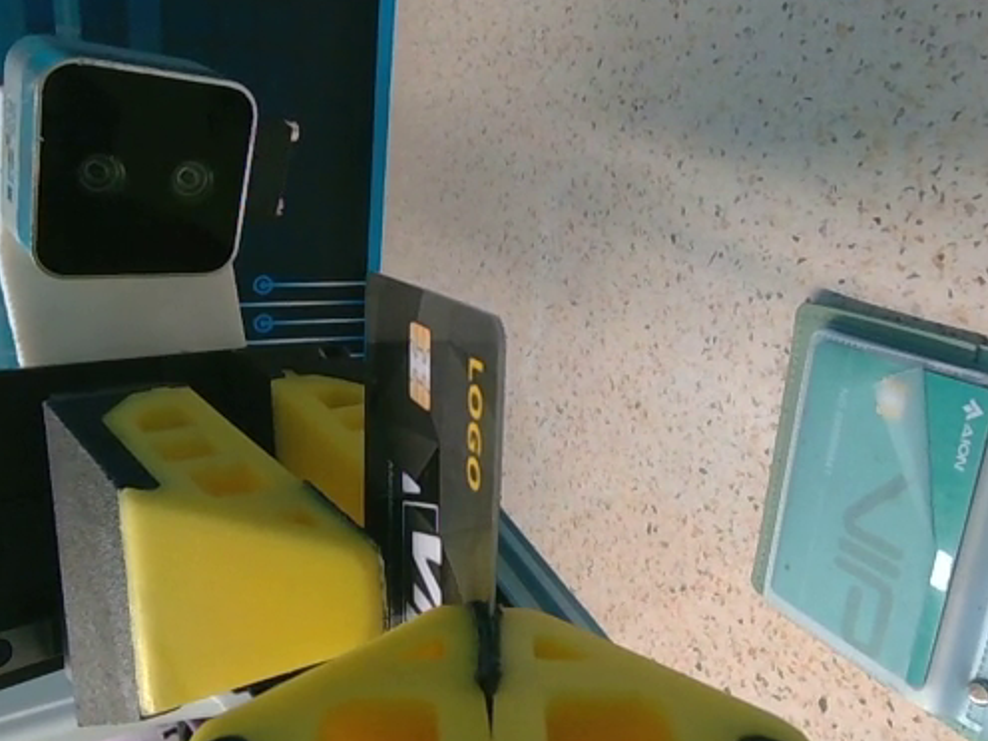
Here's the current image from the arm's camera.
### Suppose the teal card seen at (x=877, y=512) stays put and the gripper edges left from the camera's view. Does the gap between them shrink?
no

### If you reflected this image in a mirror held along its bottom edge, would the reflection show the teal card seen at (x=877, y=512) to the left or right of the dark credit card seen at (x=439, y=453)?
right

